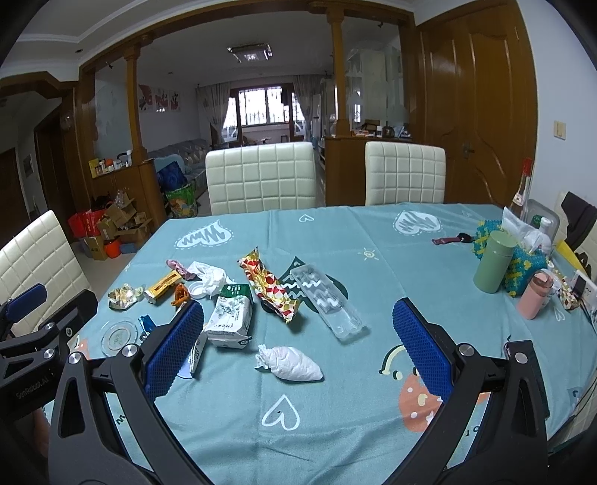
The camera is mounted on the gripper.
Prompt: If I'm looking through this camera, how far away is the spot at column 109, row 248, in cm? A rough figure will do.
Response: approximately 187 cm

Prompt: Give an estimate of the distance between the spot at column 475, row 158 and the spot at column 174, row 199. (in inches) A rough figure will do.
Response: approximately 119 in

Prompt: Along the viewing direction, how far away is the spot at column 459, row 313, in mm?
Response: approximately 315 mm

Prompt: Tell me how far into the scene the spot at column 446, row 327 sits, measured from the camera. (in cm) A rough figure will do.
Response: approximately 30 cm

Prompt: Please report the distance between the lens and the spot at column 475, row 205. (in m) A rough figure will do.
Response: approximately 0.74 m

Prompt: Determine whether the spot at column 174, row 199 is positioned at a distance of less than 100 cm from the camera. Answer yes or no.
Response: no

